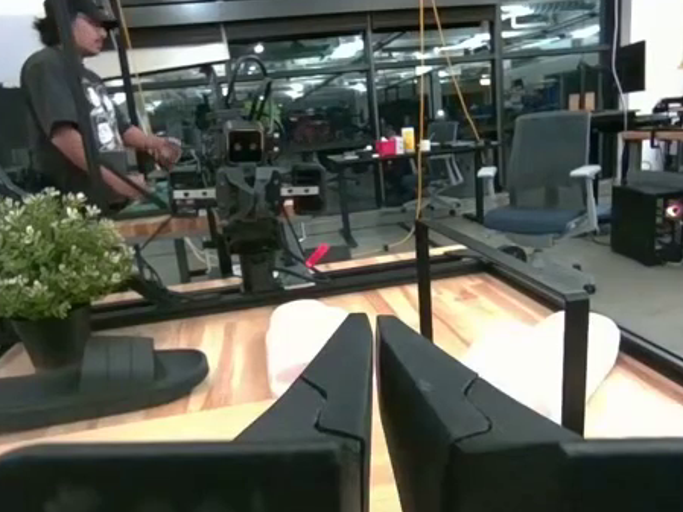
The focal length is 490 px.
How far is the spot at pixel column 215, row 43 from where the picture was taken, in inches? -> That's 181.2 in.
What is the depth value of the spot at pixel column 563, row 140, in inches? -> Roughly 117.4 in.
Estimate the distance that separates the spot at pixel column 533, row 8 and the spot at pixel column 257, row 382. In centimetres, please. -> Around 521.3 cm.
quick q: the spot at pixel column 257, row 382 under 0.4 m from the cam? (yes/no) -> no
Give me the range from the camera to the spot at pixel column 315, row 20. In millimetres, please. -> 4557 mm from the camera.
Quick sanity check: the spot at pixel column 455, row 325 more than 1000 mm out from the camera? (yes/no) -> no
